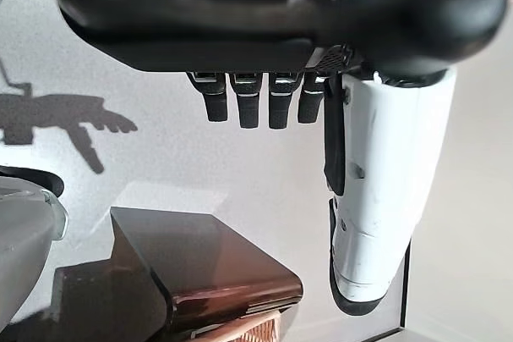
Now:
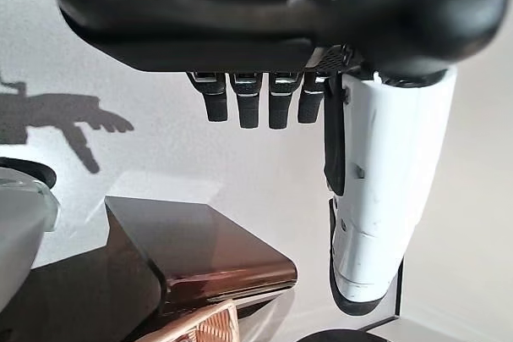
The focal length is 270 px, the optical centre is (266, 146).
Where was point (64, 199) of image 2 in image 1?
[71, 210]
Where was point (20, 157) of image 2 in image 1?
[28, 166]
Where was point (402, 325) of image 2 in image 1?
[407, 337]
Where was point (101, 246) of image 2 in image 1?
[106, 258]
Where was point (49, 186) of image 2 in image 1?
[56, 195]
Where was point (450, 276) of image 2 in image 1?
[456, 288]
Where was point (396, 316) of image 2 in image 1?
[401, 327]
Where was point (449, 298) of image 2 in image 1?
[455, 310]
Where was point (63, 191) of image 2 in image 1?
[70, 202]
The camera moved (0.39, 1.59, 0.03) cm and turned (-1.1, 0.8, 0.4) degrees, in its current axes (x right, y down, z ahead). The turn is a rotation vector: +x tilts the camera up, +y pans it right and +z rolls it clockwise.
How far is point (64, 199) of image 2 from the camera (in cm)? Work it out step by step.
Match in image 1: (71, 210)
Lens distortion: small
Without the rotation = (71, 210) rotated by (1.1, -0.8, -0.4) degrees = (67, 207)
Shift in y = 207 - 199 = 8 px, too small to triangulate
Depth ≈ 56.3 cm
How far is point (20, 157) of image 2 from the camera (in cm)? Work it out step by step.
Match in image 1: (28, 166)
Lens distortion: small
Without the rotation = (28, 166) rotated by (1.1, -0.8, -0.4) degrees = (22, 163)
Shift in y = 163 - 157 = 6 px, too small to triangulate
Depth ≈ 51.7 cm
